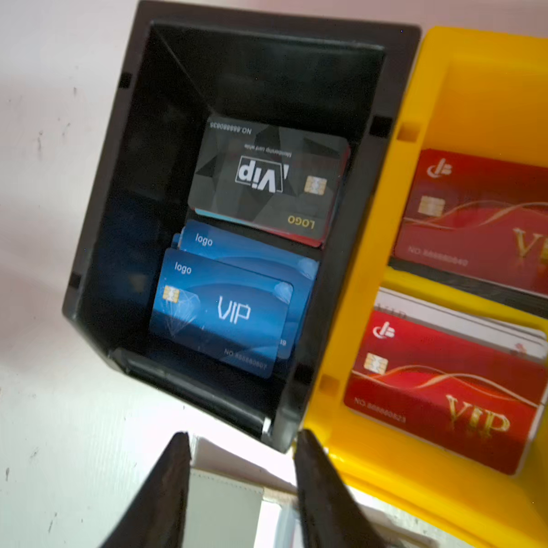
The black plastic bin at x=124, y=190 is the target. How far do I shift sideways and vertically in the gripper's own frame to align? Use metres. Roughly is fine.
Go 0.06 m left and 0.05 m up.
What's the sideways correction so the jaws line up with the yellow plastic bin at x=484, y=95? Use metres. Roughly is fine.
It comes to 0.09 m right.
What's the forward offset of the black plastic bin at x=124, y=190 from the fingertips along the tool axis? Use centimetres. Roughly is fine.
Close to 9 cm.
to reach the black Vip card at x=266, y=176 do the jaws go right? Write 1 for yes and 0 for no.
1
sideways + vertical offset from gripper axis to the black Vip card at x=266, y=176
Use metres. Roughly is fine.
The gripper should go 0.02 m right and 0.05 m up.
